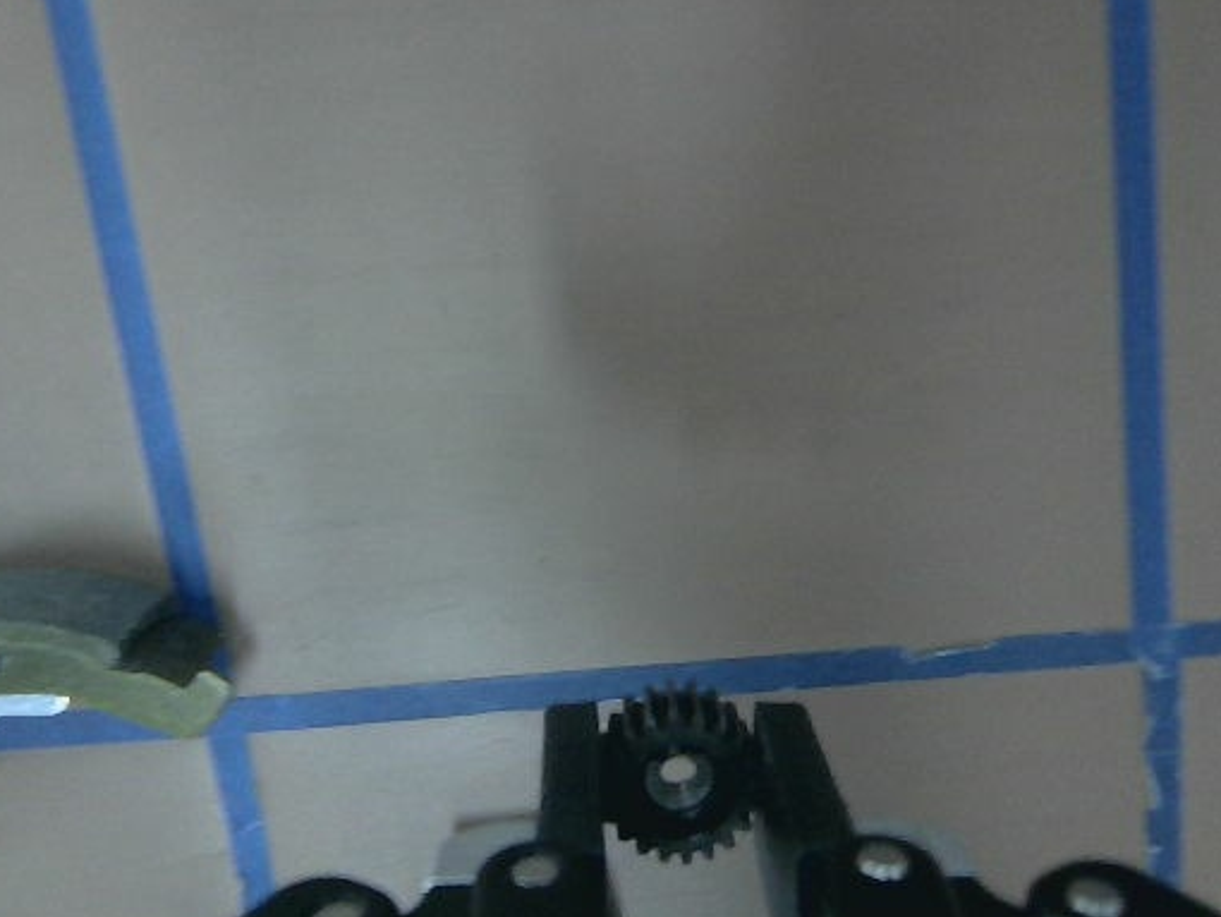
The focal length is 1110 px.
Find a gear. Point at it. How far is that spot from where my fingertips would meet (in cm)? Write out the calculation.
Where the fingertips would meet: at (674, 773), depth ≈ 16.0 cm
Gear: at (681, 760), depth ≈ 14.5 cm
Ahead = object depth - fingertip depth = 14.5 - 16.0 = -1.5 cm
Right of the fingertips ≈ 0.0 cm
Down from the fingertips ≈ -0.7 cm
Distance = √(ahead² + right² + down²) = √((-1.5)² + 0.0² + (-0.7)²) = 1.7 cm
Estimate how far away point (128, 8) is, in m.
0.247
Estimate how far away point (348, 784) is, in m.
0.286
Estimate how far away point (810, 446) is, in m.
0.266
